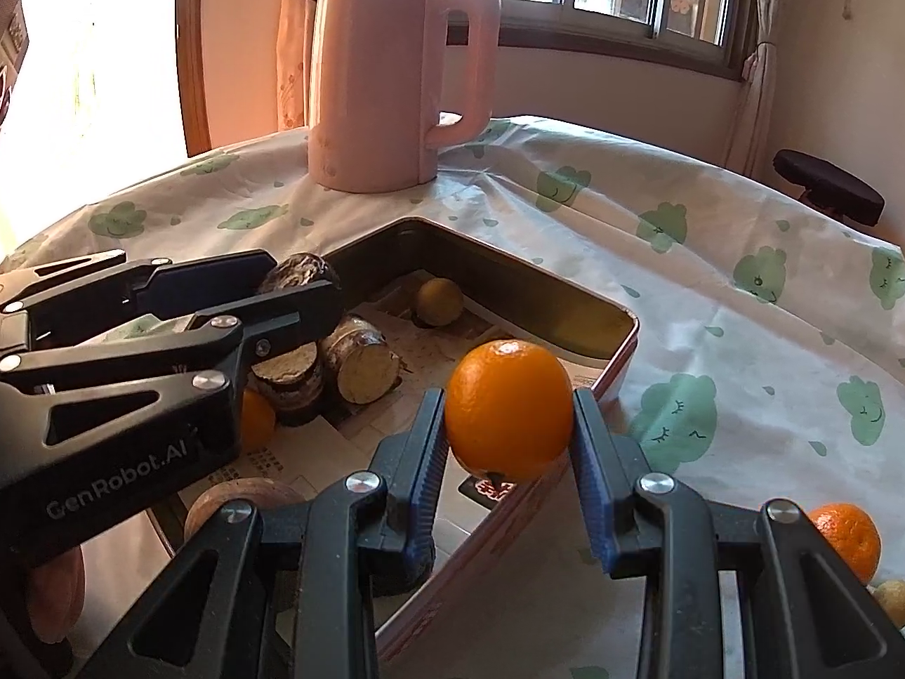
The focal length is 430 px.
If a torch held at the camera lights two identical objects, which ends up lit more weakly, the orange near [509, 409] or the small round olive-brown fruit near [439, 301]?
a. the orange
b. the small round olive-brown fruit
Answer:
b
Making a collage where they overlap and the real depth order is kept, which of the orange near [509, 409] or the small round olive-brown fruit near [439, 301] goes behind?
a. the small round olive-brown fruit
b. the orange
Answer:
a
